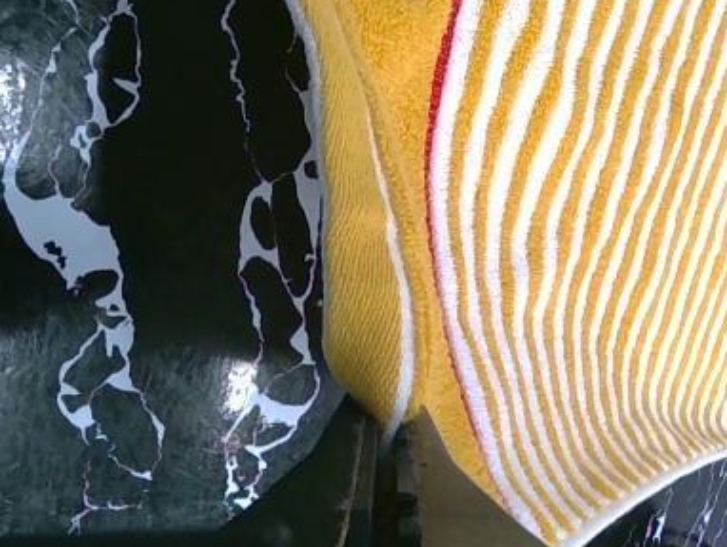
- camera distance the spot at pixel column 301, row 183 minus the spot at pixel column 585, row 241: -7.7 centimeters.
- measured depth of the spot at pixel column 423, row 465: 10.5 centimeters.
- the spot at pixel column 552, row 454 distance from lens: 29.4 centimeters.
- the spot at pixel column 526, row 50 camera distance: 22.5 centimeters.
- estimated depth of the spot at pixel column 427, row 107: 20.9 centimeters.
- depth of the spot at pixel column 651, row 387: 33.6 centimeters.
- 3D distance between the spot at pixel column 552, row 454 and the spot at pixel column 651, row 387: 7.4 centimeters.
